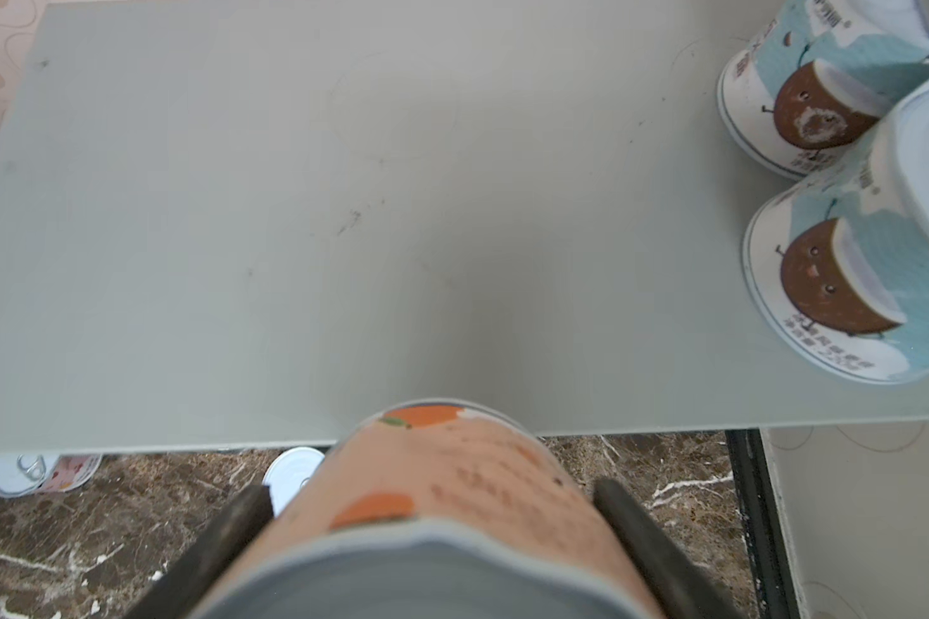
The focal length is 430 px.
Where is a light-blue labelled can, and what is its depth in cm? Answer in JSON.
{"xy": [893, 257], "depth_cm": 11.4}
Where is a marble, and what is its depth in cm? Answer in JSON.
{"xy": [40, 569], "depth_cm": 44.0}
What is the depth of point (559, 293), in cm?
16.4
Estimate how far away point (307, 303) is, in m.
0.165
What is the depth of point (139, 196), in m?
0.183
